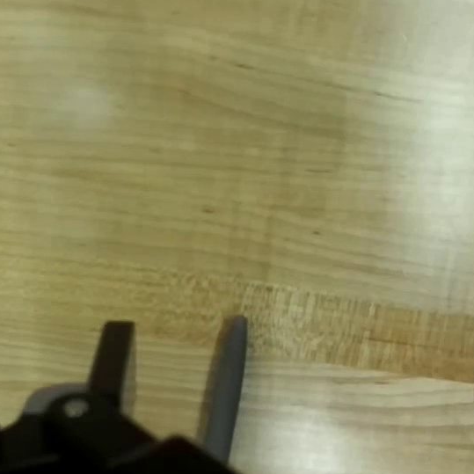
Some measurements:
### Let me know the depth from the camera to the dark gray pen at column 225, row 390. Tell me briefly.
About 234 millimetres from the camera.

